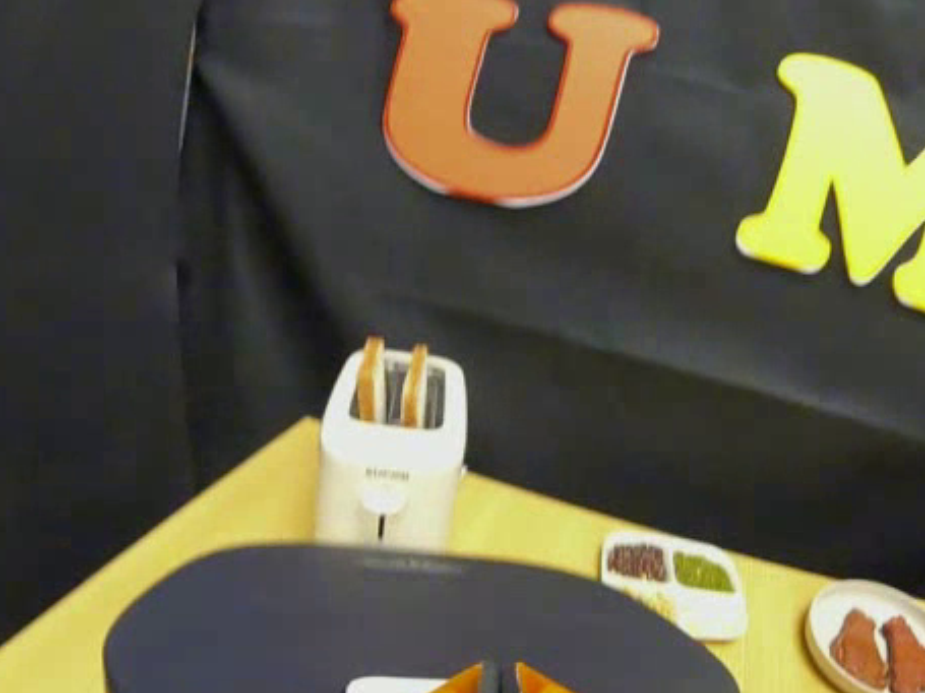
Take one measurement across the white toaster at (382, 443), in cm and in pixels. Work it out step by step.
Real size ≈ 11.2 cm
Edges: (318, 439), (464, 450)
Size in pixels = sqrt((464 - 318)^2 + (450 - 439)^2) = 146 px
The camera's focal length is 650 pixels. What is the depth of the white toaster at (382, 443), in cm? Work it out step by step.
Distance from the camera = focal length * real size / size in pixels = 650 * 11.2 / 146 = 49.9 cm
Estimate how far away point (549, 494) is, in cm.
82.5
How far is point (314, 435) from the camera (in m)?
0.732
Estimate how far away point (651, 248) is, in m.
0.687
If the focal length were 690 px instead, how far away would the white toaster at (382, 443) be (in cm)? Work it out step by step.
Distance from the camera = focal length * real size / size in pixels = 690 * 11.2 / 146 = 52.9 cm
